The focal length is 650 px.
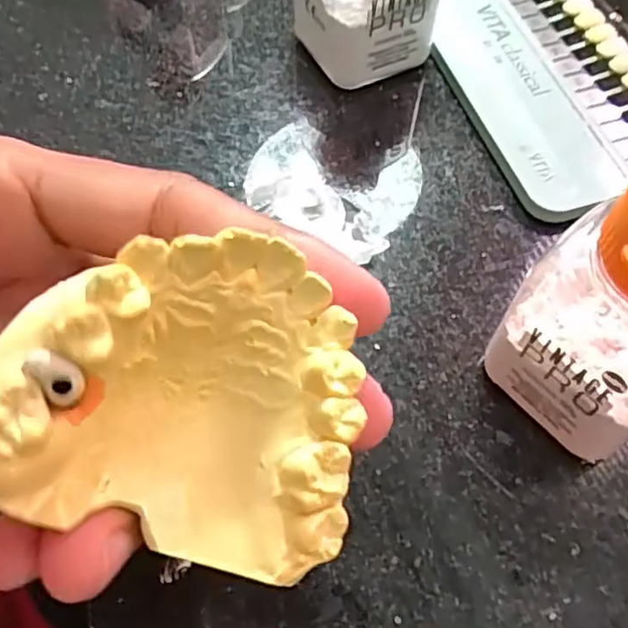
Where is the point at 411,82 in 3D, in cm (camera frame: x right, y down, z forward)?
(3.6, -8.5, 23.6)

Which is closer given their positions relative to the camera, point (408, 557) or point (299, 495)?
point (299, 495)

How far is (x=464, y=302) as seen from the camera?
0.189 metres

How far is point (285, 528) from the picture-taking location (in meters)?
0.103

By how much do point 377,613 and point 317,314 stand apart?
0.081 m

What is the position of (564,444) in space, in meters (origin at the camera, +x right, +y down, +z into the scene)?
(0.063, 0.033, 0.163)

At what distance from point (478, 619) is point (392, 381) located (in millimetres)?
61

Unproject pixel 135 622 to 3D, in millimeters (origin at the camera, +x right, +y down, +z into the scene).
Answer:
(-40, 68, 147)

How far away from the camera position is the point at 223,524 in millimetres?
108

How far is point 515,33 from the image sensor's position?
23.8cm

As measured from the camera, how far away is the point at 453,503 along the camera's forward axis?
161 mm

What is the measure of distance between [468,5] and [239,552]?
221 mm

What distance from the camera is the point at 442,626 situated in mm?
147

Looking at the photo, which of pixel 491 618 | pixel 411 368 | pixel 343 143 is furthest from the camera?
pixel 343 143

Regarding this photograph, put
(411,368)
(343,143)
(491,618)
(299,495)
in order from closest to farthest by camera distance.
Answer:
1. (299,495)
2. (491,618)
3. (411,368)
4. (343,143)

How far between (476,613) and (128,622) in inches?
3.08

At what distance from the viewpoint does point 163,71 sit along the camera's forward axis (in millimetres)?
233

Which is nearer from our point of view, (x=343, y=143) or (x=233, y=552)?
(x=233, y=552)

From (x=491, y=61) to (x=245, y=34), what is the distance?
9.2cm

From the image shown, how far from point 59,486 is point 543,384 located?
0.359ft

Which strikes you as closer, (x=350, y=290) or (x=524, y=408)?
(x=350, y=290)

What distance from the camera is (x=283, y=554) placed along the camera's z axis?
10.2cm

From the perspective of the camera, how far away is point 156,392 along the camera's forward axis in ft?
0.354
